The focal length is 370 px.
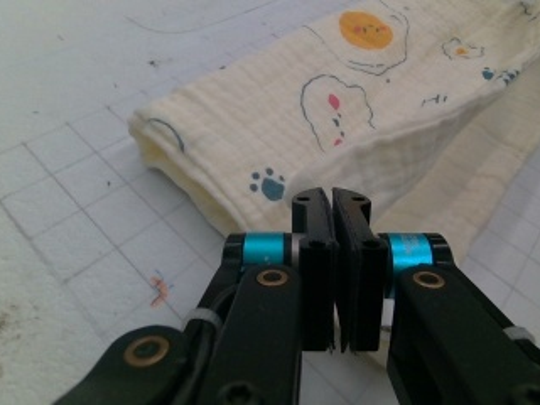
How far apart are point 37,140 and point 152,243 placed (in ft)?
0.251

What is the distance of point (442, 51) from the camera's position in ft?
0.766

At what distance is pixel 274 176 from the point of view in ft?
0.491

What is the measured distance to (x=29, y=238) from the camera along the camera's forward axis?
13.7cm

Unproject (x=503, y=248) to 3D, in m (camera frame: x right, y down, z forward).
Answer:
(0.102, 0.020, 0.153)

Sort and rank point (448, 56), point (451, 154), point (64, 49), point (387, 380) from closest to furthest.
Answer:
1. point (387, 380)
2. point (451, 154)
3. point (64, 49)
4. point (448, 56)

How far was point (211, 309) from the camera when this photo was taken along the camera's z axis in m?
0.070

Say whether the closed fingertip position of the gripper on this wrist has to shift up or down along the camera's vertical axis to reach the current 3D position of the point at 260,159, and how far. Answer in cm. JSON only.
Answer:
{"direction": "up", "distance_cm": 2.5}

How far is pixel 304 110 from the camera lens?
18.2 cm

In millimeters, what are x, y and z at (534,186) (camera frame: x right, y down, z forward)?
(135, -8, 178)

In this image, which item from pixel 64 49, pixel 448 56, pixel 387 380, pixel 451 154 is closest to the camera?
pixel 387 380

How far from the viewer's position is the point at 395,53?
0.721 ft

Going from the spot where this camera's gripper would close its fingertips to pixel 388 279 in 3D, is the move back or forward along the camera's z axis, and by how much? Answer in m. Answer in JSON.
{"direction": "back", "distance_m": 0.036}

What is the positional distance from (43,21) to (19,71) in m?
0.052

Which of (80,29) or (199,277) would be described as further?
(80,29)

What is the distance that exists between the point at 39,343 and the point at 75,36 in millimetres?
178

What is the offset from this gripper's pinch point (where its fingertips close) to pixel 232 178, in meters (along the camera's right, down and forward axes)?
(-0.030, -0.017, 0.025)

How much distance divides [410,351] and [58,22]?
25.8cm

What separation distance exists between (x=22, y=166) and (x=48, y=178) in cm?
1.3

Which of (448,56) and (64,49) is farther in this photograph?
(448,56)

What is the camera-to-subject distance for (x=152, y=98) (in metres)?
0.191

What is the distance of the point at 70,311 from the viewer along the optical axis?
4.83 inches

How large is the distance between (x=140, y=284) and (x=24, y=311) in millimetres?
35

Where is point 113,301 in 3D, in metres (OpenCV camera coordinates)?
(-0.052, 0.033, 0.126)

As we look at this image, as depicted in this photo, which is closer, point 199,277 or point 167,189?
point 199,277

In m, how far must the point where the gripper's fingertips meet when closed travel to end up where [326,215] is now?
0.021

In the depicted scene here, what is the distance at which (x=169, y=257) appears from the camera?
0.451ft
